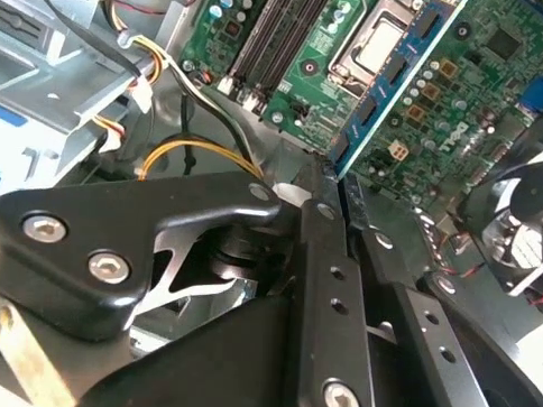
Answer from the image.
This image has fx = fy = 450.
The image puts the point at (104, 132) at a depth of 288 mm.
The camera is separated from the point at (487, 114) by 320 mm.
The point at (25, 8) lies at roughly 262 mm from the camera.
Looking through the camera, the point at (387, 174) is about 349 mm away.
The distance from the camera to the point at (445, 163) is 342 mm.
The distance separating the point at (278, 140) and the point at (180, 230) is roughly 262 mm.
